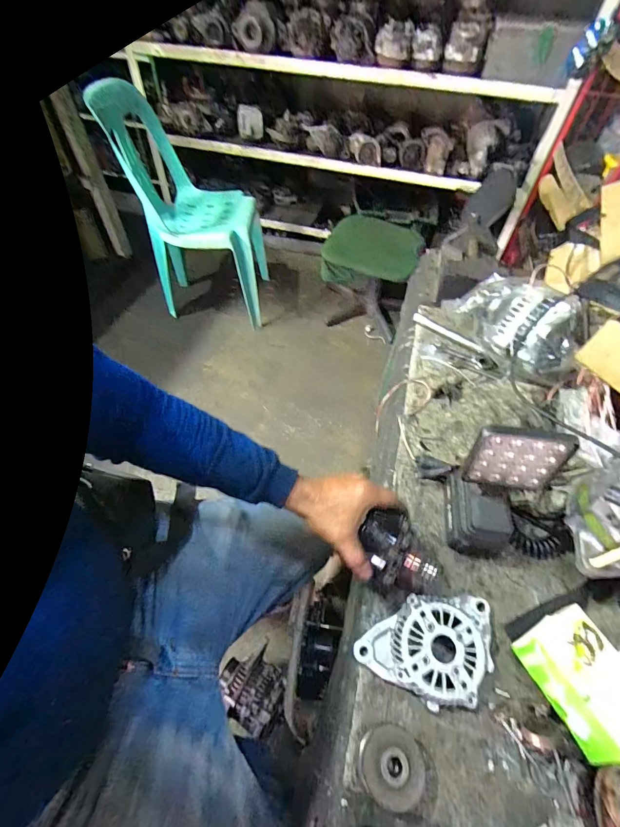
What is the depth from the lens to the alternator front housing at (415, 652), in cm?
46.3
